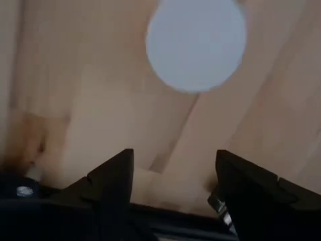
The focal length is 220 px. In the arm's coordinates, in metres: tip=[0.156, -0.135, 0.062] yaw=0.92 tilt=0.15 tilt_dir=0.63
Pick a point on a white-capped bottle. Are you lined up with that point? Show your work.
White-capped bottle: pixel (196, 43)
Spot straight below the gripper: (157, 111)
Offset right in the image ≈ 0.008 m
Offset up in the image ≈ 0.055 m
Image right, in the arm's axes = (cos(yaw), sin(yaw)) = (cos(0.92), sin(0.92)) = (0.606, 0.796)
Image up, in the arm's axes = (-sin(yaw), cos(yaw)) = (-0.796, 0.606)
Move = offset right · image right + offset up · image up = 0.008 · (0.606, 0.796) + 0.055 · (-0.796, 0.606) = (-0.039, 0.040) m
Target = tip + move = (0.156, -0.135) + (-0.039, 0.040) = (0.117, -0.095) m
Distance to move = √((-0.039)² + 0.040²) = 0.056 m
Lined up (within 0.02 m)? 0.056 ≥ 0.02, so no
